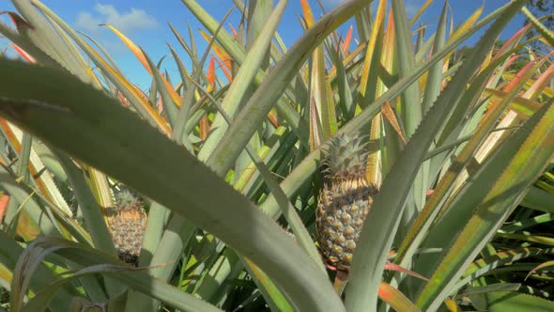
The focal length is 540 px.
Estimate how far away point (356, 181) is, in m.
0.929
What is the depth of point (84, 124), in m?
0.418
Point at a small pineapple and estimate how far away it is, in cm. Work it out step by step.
Position in the image: (343, 200)
Edge pixels: (336, 267), (349, 136)
Size in pixels = √((349 − 336)² + (267 − 136)²) = 132 px
Real size ≈ 22.3 cm
Distance = focal length × real size / size in pixels = 540 × 22.3 / 132 = 91.2 cm
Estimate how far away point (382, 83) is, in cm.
115.2
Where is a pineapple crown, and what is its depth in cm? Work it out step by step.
Position in the image: (346, 157)
Edge pixels: (330, 178), (360, 136)
Size in pixels = √((360 − 330)² + (178 − 136)²) = 52 px
Real size ≈ 8.7 cm
Distance = focal length × real size / size in pixels = 540 × 8.7 / 52 = 90.3 cm
